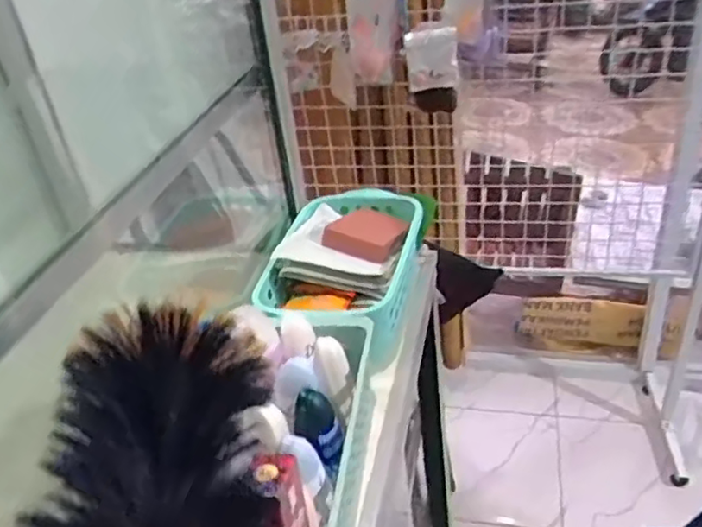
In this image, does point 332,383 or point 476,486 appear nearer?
point 332,383

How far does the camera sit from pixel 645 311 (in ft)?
6.314

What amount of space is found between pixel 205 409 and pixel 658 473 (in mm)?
1637

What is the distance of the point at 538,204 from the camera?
5.195 feet

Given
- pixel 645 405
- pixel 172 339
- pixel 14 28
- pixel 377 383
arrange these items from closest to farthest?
pixel 172 339
pixel 377 383
pixel 14 28
pixel 645 405

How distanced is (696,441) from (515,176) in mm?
866

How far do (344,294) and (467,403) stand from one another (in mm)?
1355

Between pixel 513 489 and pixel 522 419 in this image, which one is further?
pixel 522 419

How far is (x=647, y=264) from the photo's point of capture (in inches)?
70.49

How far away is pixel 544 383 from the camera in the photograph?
1.983 meters

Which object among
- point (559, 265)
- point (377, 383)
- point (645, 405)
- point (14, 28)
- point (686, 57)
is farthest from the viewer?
point (645, 405)

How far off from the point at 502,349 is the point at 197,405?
6.356ft

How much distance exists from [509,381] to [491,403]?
95 mm

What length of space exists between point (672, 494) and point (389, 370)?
1.355m

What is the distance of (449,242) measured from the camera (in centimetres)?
163.4

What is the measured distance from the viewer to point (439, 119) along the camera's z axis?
4.726 feet

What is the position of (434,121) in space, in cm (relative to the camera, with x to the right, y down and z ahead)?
(18.3, -31.1, 144.1)

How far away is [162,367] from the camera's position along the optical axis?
14.37 inches

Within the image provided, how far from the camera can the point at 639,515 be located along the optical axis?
5.366 feet

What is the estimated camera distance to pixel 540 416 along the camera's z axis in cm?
190.8

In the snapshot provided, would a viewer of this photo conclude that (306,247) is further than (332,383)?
Yes

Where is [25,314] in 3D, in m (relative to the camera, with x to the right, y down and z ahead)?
(-0.227, 0.035, 0.459)

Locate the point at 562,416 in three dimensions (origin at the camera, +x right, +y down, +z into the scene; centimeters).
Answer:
(61.2, 44.3, 190.4)
